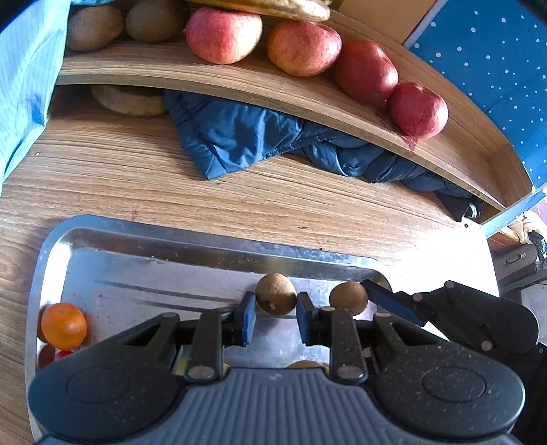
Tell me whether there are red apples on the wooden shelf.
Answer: Yes, there are.
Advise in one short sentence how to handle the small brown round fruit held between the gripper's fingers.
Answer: Grip it gently around its middle so it doesn't get crushed or slip out, and lower it before letting go.
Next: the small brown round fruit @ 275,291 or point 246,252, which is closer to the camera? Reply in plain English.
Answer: In this photo, of the small brown round fruit @ 275,291 and point 246,252, the one closer to the camera is the small brown round fruit @ 275,291.
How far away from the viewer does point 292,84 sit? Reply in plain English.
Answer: In camera coordinates, point 292,84 has a depth of 8 inches.
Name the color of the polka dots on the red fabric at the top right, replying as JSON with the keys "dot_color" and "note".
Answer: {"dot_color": "white", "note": "The dotted fabric at the top right is blue, not red."}
